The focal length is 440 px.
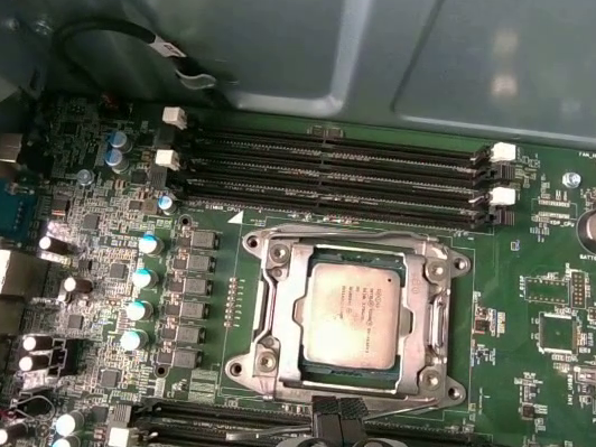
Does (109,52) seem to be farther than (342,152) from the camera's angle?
No

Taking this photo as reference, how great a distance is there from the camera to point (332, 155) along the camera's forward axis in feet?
0.684

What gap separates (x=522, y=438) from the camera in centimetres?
18.4

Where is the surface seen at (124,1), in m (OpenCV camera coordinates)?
(-0.060, -0.077, 0.154)

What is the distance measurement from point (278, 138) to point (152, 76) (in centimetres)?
6.2

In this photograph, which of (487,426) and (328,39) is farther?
(487,426)

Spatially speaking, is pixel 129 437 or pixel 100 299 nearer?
pixel 129 437

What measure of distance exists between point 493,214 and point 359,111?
0.075 meters

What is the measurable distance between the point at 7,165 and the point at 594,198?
270mm

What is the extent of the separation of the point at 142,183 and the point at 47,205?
0.147ft

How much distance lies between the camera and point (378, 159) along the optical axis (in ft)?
0.683

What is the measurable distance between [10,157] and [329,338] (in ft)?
0.499

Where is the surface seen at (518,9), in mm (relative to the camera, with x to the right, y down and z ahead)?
(66, -64, 131)

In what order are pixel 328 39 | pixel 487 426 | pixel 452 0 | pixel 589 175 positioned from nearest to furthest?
pixel 452 0, pixel 328 39, pixel 487 426, pixel 589 175

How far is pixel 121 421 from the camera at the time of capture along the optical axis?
0.553ft

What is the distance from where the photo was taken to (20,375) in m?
0.189

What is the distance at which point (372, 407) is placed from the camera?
0.604 ft

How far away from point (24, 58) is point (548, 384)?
0.820 feet

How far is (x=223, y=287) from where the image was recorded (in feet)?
0.647

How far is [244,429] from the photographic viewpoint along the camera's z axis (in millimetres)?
182

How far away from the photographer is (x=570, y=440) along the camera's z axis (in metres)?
0.183

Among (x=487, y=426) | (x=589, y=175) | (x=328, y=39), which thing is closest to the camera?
(x=328, y=39)

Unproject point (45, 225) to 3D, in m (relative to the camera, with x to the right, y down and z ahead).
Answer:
(-0.116, 0.001, 0.203)
